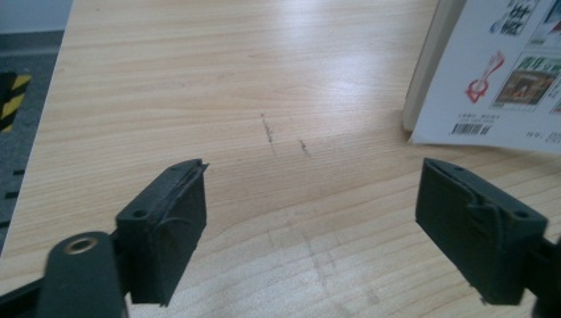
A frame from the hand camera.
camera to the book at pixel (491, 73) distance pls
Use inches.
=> Somewhere near 6.7in.
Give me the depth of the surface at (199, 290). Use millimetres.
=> About 137mm.
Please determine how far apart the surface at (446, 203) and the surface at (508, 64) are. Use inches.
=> 5.4in
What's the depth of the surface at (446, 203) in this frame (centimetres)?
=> 8.5cm, roughly.
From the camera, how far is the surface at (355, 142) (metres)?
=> Looks like 0.207m.
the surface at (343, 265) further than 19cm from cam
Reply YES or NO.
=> NO.
